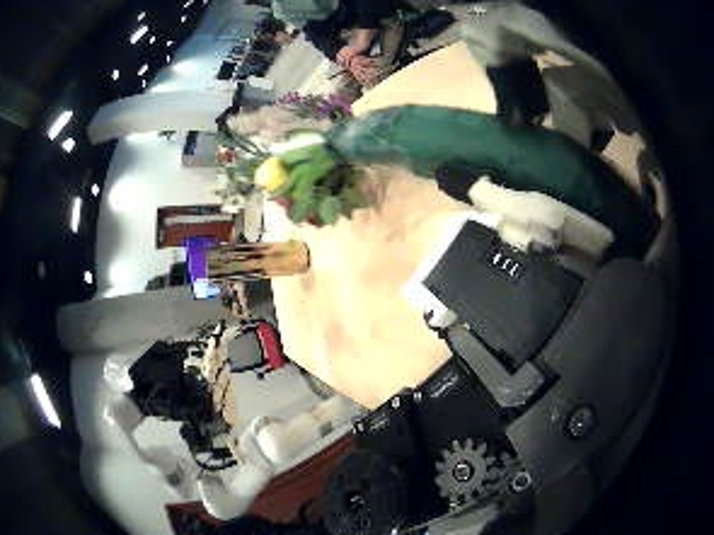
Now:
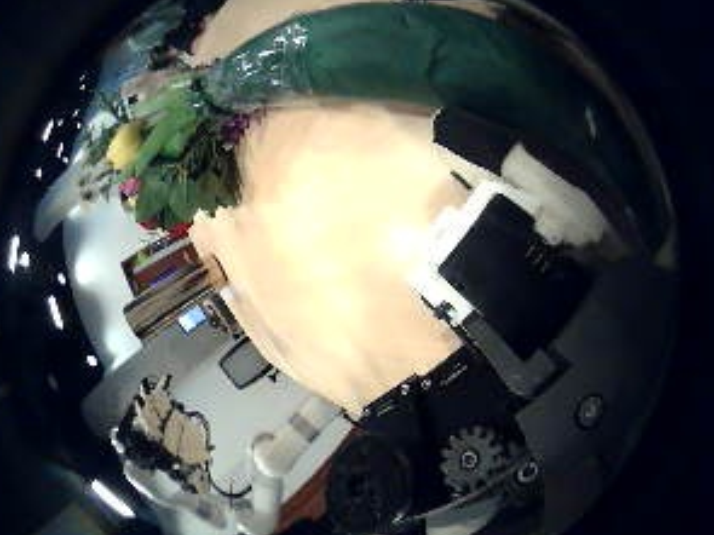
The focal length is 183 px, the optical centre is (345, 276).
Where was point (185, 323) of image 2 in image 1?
[198, 290]
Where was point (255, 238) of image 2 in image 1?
[396, 253]
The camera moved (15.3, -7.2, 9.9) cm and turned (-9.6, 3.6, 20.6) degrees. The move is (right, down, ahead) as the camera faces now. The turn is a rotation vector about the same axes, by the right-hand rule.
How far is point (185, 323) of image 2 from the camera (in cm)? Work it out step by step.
In image 1: (198, 290)
Lens distortion: too large to triangulate
Estimated depth ≈ 165.0 cm
